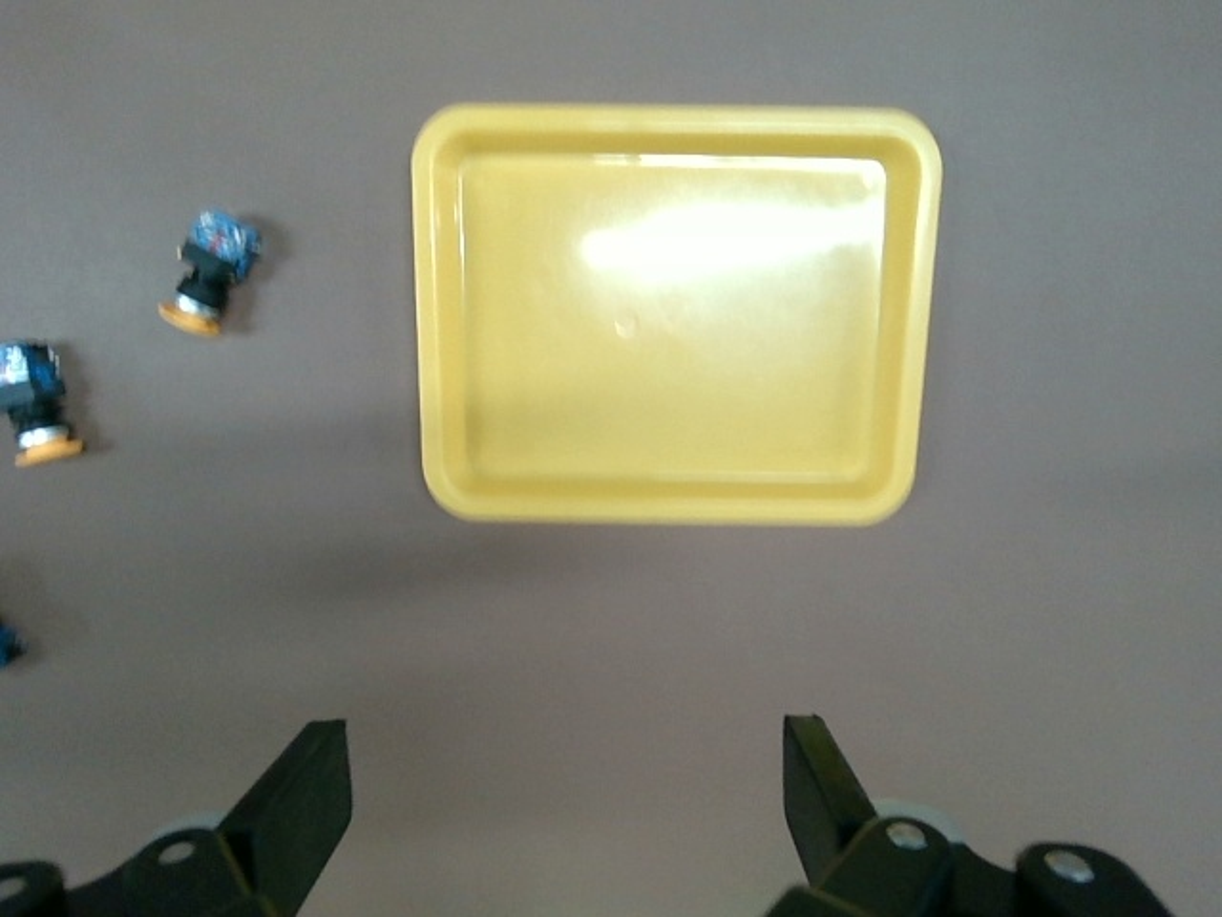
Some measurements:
**Question:** How broad is the yellow tray? Use a full sentence.
**Answer:** Side to side, the width of the yellow tray is about 0.331 m.

